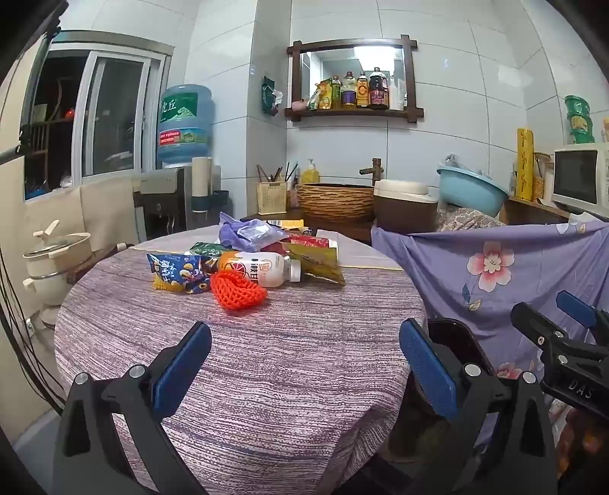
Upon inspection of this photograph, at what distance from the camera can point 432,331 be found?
1.873ft

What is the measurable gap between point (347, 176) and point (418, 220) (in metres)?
0.61

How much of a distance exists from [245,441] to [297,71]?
62.27 inches

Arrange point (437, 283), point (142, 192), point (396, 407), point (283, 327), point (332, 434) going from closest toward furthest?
point (332, 434) < point (396, 407) < point (283, 327) < point (437, 283) < point (142, 192)

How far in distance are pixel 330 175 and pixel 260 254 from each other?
1000 mm

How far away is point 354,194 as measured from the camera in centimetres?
85.8

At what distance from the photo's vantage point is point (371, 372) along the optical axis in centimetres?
22.8

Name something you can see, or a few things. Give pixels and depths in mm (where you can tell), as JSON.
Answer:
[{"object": "blue snack bag", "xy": [178, 272], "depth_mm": 351}, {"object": "stacked pot", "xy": [57, 255]}, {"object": "woven basin", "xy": [335, 200], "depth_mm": 872}, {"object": "round table", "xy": [266, 342], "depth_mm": 274}, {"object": "crumpled purple wrapper", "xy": [247, 232], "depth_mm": 393}, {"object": "yellow-green bag", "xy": [315, 262], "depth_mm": 392}]

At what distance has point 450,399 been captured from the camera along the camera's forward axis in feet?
0.18

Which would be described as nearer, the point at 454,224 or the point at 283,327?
the point at 283,327

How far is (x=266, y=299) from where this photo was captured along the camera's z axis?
372 mm

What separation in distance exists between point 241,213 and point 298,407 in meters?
1.01

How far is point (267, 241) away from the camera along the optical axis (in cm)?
40.3

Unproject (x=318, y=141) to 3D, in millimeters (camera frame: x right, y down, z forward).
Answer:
(72, -653, 1227)

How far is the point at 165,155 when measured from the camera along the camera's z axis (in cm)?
86.7

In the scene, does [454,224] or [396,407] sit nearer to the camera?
[396,407]

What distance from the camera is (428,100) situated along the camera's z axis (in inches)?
36.12

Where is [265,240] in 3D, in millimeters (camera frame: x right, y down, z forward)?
(-69, -26, 400)
